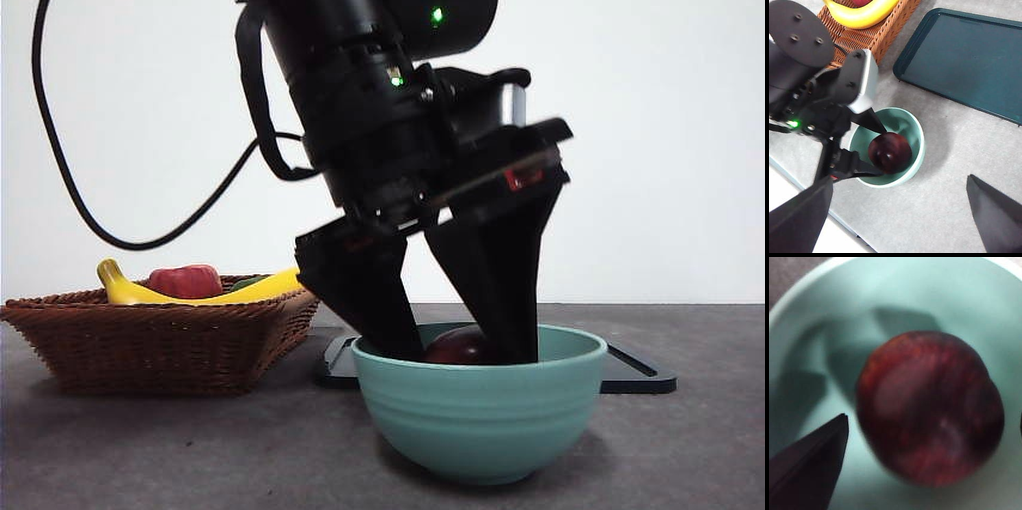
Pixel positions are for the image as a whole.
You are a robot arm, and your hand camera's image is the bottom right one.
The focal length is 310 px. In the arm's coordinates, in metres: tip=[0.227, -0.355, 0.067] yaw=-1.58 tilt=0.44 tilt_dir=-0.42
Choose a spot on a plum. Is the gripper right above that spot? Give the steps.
Plum: pixel (928, 414)
Going straight down, the gripper lands at: (938, 420)
Error right in the picture ≈ -0.007 m
Error up in the picture ≈ 0.006 m
Picture right, in the arm's axes = (cos(yaw), sin(yaw)) = (cos(-1.58), sin(-1.58)) = (-0.009, -1.000)
Picture up, in the arm's axes = (-sin(yaw), cos(yaw)) = (1.000, -0.009)
Move = error right × picture right + error up × picture up = -0.007 × (-0.009, -1.000) + 0.006 × (1.000, -0.009) = (0.006, 0.007) m
New position = tip + move = (0.227, -0.355) + (0.006, 0.007) = (0.233, -0.348) m
Length of the move = √(0.006² + 0.007²) = 0.009 m
Lined up (within 0.02 m)? 0.009 < 0.02, so yes
